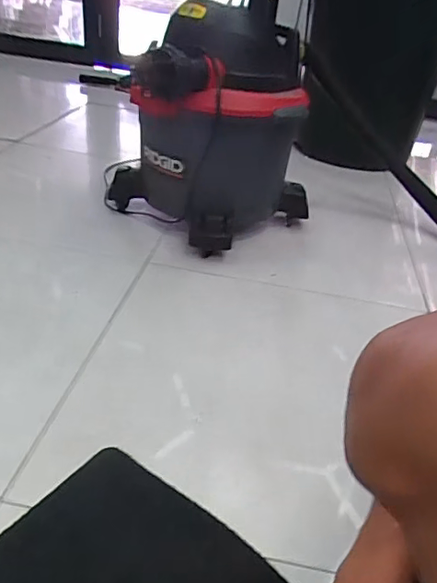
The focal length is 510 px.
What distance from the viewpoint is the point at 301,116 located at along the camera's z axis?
1.09 meters

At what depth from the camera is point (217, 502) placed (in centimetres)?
61.0

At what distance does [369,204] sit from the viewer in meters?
1.51

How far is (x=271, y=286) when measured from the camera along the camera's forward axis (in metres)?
1.07

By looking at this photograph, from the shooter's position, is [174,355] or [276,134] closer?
[174,355]

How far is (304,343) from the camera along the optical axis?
36.39 inches

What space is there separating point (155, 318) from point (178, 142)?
1.232 feet

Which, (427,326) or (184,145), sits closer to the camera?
(427,326)

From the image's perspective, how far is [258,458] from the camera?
68.7 centimetres

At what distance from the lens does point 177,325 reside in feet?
3.00

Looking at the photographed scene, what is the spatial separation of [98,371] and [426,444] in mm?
619

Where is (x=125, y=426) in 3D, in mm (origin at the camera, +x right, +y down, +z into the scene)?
(-127, 185, 700)

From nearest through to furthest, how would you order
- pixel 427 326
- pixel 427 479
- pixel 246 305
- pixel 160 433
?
pixel 427 479, pixel 427 326, pixel 160 433, pixel 246 305

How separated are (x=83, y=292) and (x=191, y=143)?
36.6cm

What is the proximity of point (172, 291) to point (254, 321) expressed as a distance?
174 mm

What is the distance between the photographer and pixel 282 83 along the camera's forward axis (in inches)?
44.71

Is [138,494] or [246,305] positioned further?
[246,305]

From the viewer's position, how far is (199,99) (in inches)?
38.15

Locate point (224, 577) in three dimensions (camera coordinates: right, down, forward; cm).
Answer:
(0.6, 30.9, 54.7)

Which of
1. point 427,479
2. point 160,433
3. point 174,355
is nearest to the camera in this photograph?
point 427,479

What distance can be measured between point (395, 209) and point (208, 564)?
1.22 m

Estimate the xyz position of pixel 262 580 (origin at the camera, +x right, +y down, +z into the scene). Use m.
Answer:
(0.047, 0.311, 0.543)

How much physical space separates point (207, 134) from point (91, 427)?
60.3 centimetres
